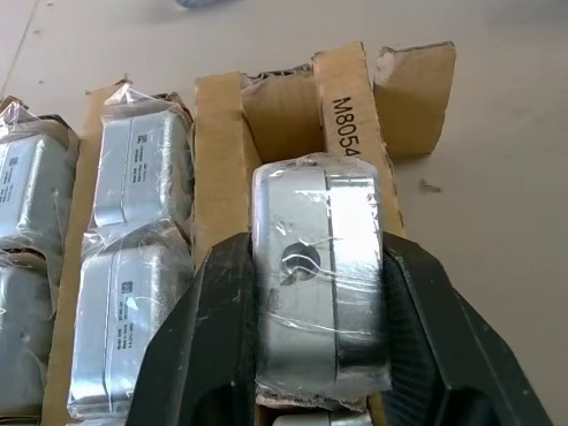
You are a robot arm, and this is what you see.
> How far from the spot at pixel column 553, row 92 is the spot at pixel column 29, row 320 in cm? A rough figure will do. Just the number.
20
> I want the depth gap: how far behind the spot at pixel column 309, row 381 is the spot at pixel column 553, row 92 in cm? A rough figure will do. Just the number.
11
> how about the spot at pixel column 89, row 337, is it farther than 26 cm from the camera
No
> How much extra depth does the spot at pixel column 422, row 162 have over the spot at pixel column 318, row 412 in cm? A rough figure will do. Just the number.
7
